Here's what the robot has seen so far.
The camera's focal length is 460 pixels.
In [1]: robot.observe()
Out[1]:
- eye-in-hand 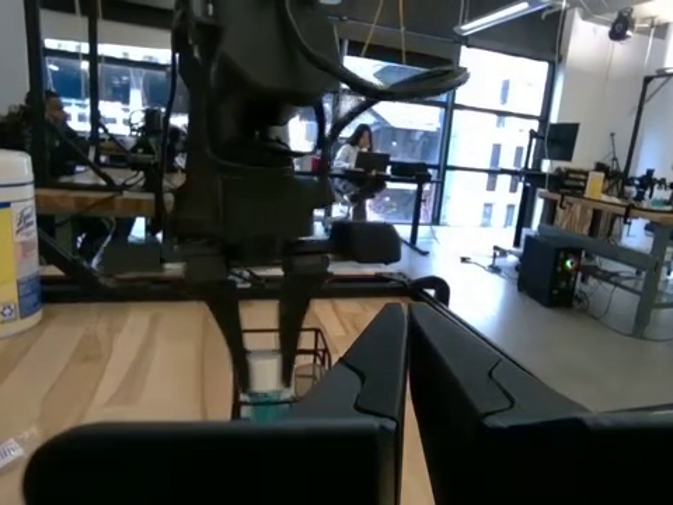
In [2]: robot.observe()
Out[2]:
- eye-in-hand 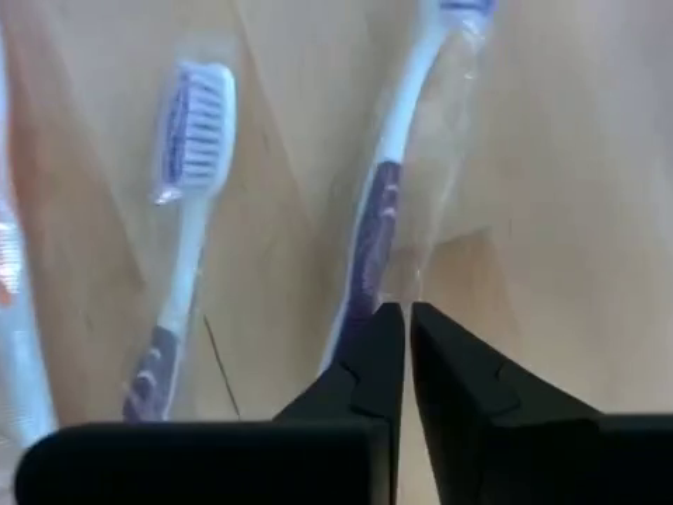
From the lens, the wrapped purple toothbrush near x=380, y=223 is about 0.4 feet away.
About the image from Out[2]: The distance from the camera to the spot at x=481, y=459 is 0.2 feet.
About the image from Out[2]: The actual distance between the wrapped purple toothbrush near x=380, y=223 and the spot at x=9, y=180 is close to 0.3 feet.
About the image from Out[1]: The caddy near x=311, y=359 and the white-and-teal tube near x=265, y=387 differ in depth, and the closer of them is the white-and-teal tube.
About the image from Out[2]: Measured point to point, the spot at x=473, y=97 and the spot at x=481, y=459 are 0.3 feet apart.
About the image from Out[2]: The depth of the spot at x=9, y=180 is 0.4 feet.
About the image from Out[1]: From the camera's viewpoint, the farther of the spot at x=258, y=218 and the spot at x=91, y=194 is the spot at x=91, y=194.
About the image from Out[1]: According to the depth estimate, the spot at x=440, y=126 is 16.1 feet from the camera.
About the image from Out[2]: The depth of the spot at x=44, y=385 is 0.4 feet.
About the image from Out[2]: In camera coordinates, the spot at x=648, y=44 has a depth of 0.4 feet.
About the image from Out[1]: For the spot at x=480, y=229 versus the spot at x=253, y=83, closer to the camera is the spot at x=253, y=83.
